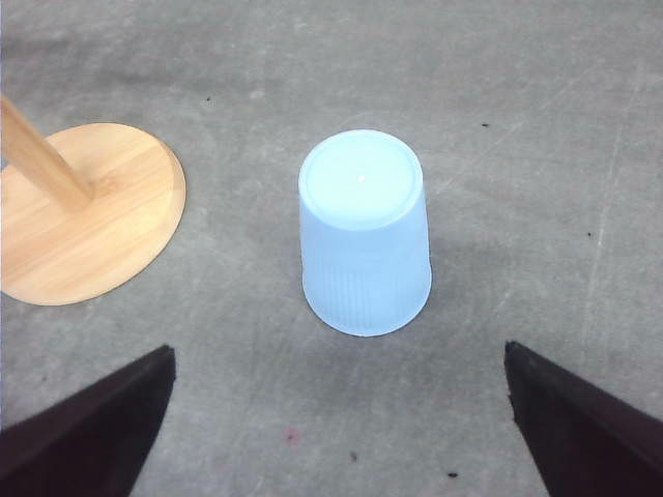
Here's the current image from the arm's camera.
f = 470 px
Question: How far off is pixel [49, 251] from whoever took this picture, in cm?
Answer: Close to 32.2cm.

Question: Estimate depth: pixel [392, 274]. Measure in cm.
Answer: It's 23.5cm away.

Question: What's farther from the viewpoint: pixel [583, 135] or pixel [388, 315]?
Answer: Pixel [583, 135] is further.

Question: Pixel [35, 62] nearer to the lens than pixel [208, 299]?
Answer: no

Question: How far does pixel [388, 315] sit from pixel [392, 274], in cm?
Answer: Around 4.3cm.

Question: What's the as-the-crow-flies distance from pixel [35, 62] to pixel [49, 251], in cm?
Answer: 22.3cm

